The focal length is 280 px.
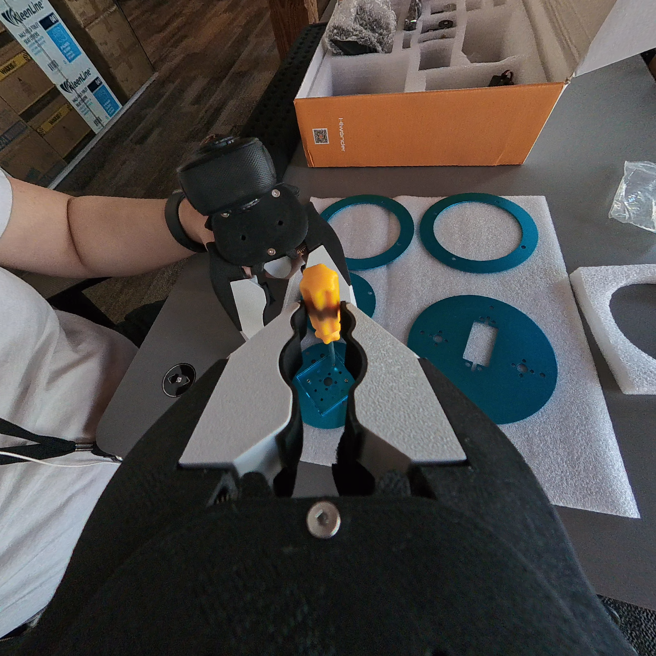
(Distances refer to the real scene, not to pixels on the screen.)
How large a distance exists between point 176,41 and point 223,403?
440.0 cm

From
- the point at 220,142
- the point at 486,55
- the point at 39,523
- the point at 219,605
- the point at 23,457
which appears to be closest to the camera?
the point at 219,605

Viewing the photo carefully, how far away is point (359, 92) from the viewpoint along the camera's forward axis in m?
0.423

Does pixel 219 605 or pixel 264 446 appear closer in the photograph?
pixel 219 605

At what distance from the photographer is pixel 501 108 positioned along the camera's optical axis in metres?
0.297

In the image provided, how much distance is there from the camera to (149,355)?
0.959 feet

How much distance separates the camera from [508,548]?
47mm

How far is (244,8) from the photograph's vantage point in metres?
3.062

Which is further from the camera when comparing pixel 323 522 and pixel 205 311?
pixel 205 311

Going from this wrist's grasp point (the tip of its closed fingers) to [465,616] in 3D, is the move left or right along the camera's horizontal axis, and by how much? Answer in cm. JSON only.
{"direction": "right", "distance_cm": 2.1}

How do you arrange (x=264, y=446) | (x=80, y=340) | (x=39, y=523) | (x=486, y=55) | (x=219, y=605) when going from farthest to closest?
(x=486, y=55)
(x=80, y=340)
(x=39, y=523)
(x=264, y=446)
(x=219, y=605)

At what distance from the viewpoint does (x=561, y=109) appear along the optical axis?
15.20 inches

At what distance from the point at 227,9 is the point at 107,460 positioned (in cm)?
480.0

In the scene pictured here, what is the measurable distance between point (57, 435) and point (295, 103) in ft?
1.414

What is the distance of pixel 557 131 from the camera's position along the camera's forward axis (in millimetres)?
367

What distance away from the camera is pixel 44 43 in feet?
5.776

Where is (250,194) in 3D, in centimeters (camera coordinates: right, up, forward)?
(-3.7, 6.4, 13.2)

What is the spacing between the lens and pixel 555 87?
275mm

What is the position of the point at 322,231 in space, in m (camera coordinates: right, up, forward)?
(-0.004, 0.076, 0.218)

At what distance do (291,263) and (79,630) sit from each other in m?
0.239

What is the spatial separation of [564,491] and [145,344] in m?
0.390

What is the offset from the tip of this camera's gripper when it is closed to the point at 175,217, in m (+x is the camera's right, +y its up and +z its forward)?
(-0.148, 0.095, 0.117)

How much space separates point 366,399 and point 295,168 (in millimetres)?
421

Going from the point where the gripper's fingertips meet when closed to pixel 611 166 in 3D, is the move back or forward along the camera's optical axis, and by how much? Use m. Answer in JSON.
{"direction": "forward", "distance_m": 0.172}

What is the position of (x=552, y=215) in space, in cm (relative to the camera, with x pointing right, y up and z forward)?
(24.8, 12.4, 30.3)

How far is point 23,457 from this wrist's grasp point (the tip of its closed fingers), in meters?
0.276

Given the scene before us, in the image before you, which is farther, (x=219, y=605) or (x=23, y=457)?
(x=23, y=457)
